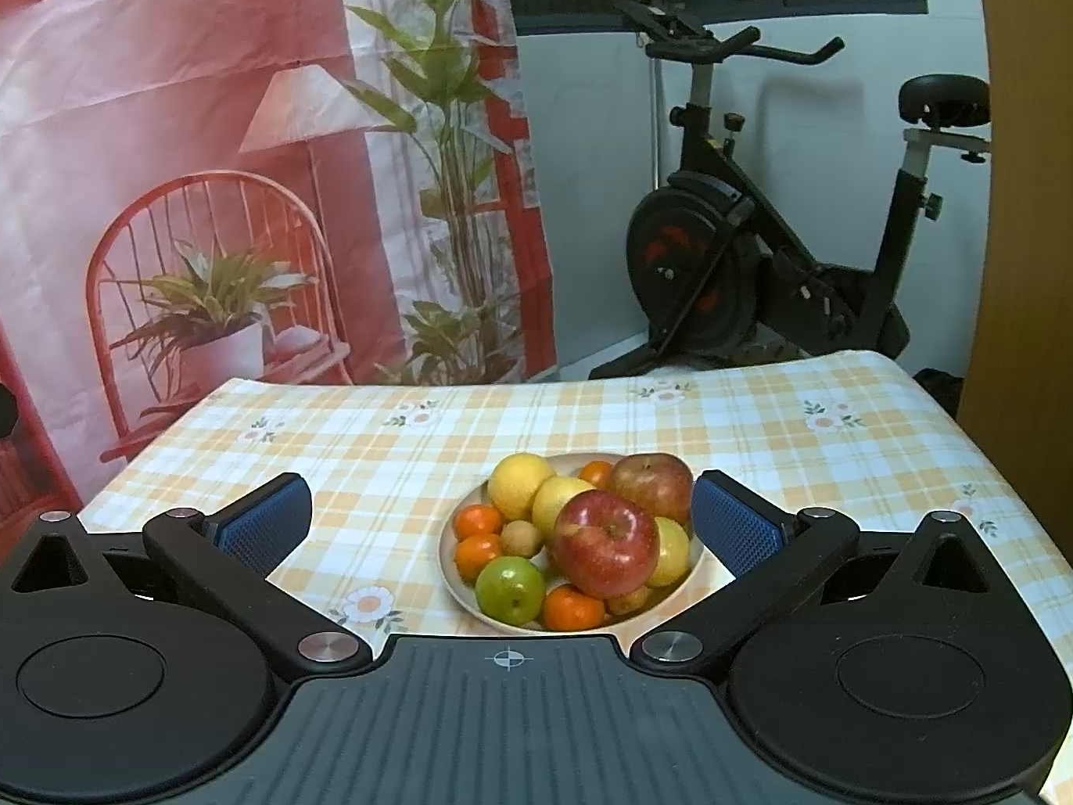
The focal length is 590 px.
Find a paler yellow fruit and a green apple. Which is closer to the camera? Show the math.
Paler yellow fruit: pixel (518, 475), depth ~ 42.7 cm
Green apple: pixel (509, 584), depth ~ 33.6 cm
Compare the depths: 33.6 < 42.7
Answer: green apple
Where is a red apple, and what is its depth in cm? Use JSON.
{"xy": [604, 545], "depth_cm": 31.1}
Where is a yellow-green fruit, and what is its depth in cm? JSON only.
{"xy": [674, 542], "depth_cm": 34.4}
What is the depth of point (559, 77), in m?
1.546
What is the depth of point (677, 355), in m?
1.643
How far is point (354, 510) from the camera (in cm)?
49.5
